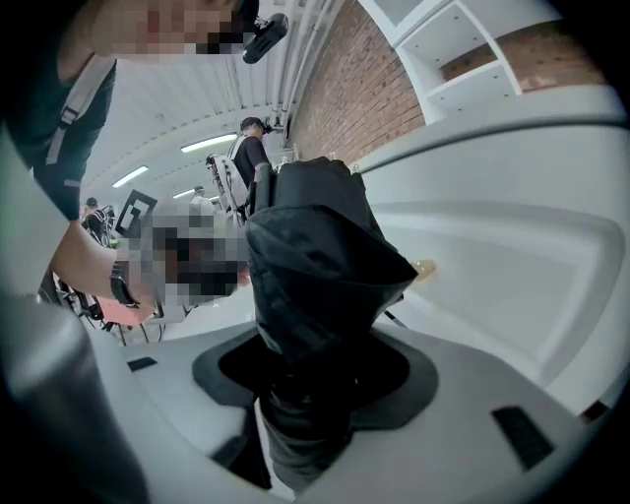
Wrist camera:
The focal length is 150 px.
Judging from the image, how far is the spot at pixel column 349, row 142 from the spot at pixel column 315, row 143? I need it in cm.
89.1 cm
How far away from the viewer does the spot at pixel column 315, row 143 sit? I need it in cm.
178.1 cm
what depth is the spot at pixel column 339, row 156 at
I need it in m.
1.355 m
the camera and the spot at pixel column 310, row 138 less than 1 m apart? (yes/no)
no
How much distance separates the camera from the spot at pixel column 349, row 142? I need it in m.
1.118 m
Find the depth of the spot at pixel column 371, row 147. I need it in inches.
35.9 in
